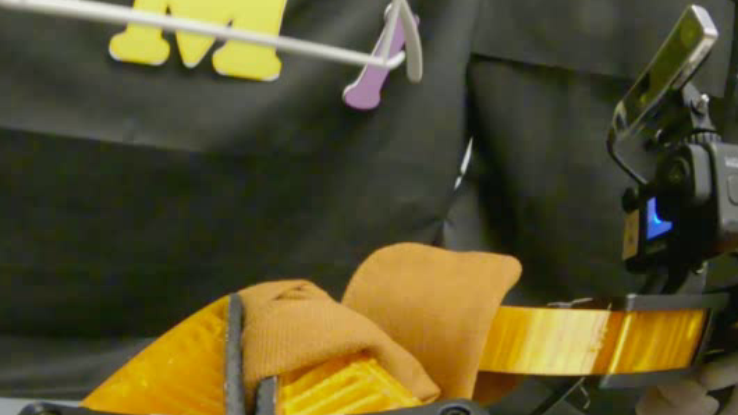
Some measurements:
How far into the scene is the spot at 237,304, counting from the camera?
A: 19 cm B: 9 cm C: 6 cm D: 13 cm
D
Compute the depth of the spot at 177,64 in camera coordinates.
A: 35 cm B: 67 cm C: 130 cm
B
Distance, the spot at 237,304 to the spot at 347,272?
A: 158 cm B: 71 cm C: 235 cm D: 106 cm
D
